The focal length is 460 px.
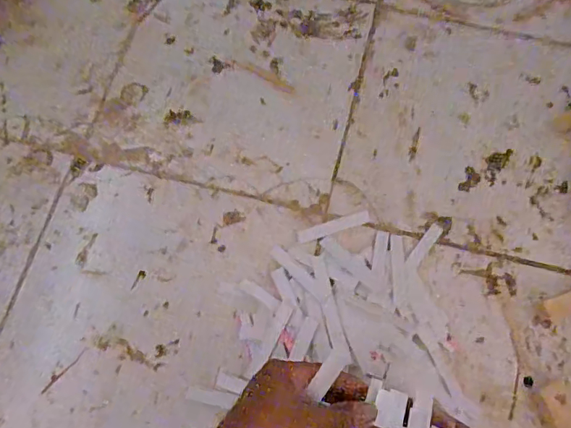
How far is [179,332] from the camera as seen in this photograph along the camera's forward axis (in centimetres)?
47.0

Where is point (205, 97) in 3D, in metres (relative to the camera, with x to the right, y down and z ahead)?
(-0.096, -0.139, 0.554)

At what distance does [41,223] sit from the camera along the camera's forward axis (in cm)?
50.2

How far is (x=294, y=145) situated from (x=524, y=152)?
0.861 ft

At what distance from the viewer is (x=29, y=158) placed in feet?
1.728

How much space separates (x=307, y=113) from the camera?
1.793 feet

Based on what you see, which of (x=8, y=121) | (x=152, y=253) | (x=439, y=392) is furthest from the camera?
(x=8, y=121)

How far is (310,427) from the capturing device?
13.66 inches

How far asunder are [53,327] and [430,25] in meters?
0.553

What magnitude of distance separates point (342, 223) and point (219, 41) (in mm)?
278

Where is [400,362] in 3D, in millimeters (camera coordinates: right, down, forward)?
(110, 142, 442)

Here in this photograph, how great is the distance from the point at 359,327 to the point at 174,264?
7.97 inches

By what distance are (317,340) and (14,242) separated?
0.337 metres

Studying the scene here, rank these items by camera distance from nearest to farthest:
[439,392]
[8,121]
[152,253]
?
[439,392]
[152,253]
[8,121]

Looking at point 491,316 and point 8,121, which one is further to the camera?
point 8,121

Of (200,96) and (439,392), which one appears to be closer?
(439,392)

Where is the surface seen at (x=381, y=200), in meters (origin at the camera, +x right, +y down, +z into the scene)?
(0.106, -0.015, 0.511)

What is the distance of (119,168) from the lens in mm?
522

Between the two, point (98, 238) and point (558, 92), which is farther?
point (558, 92)

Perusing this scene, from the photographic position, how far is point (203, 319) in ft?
1.556

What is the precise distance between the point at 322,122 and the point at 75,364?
370 mm

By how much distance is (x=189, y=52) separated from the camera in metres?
0.570

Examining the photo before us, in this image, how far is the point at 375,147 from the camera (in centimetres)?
53.0
